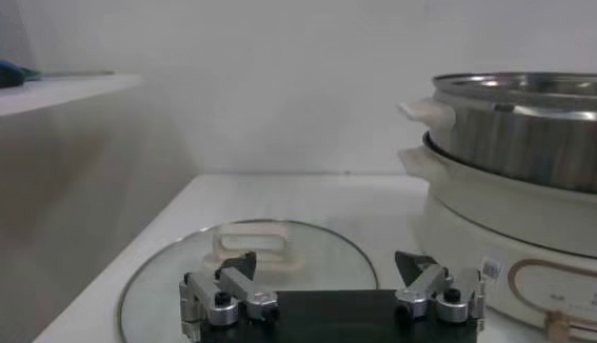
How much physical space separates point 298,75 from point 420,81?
0.775 ft

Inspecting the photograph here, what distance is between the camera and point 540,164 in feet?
0.891

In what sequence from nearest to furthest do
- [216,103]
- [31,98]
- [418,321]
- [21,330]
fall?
[418,321]
[31,98]
[216,103]
[21,330]

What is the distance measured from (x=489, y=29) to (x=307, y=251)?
20.77 inches

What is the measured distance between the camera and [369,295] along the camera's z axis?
0.165 meters

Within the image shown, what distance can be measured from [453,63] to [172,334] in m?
0.635

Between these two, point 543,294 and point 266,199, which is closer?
point 543,294

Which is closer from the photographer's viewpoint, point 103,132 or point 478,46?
point 478,46

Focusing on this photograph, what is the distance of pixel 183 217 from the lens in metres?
0.562

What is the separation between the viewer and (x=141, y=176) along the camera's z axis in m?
0.757

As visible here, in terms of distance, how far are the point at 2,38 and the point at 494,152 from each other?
859mm

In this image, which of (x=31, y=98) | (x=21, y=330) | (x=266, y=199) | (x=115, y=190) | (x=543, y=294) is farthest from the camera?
(x=21, y=330)

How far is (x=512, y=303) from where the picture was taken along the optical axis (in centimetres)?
31.5

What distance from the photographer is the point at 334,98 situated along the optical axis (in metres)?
0.682

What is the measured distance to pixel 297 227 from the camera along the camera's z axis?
1.684 feet

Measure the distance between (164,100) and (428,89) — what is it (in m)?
0.521

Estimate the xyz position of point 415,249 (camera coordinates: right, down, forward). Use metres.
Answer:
(0.157, 0.105, 0.458)

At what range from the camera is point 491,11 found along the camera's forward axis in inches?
24.17

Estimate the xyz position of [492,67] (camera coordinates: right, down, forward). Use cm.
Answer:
(37.0, -19.7, 64.7)

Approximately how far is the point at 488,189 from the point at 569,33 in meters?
0.522

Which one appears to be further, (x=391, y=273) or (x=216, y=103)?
(x=216, y=103)

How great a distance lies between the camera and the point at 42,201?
78.5 centimetres

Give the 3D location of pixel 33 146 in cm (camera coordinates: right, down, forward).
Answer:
(-56.1, -5.2, 74.3)
